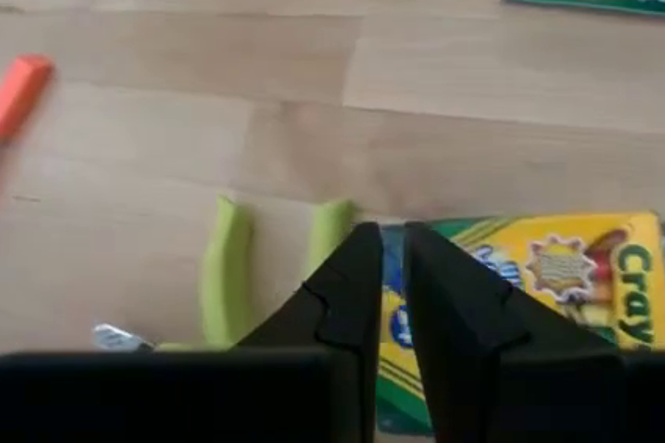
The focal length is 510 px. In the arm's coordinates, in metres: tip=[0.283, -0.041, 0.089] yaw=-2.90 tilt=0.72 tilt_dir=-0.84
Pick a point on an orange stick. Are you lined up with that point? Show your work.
Orange stick: pixel (25, 80)
Where the gripper would land if lowered straight down: (474, 267)
Offset right in the image ≈ -0.264 m
Offset up in the image ≈ 0.116 m
Image right, in the arm's axes = (cos(yaw), sin(yaw)) = (cos(-2.90), sin(-2.90)) = (-0.971, -0.239)
Image up, in the arm's axes = (-sin(yaw), cos(yaw)) = (0.239, -0.971)
Move = offset right × image right + offset up × image up = -0.264 × (-0.971, -0.239) + 0.116 × (0.239, -0.971) = (0.284, -0.050) m
Goal = tip + move = (0.283, -0.041) + (0.284, -0.050) = (0.567, -0.091) m
Length of the move = √(0.284² + (-0.050)²) = 0.288 m
Lined up (within 0.02 m)? 0.288 ≥ 0.02, so no
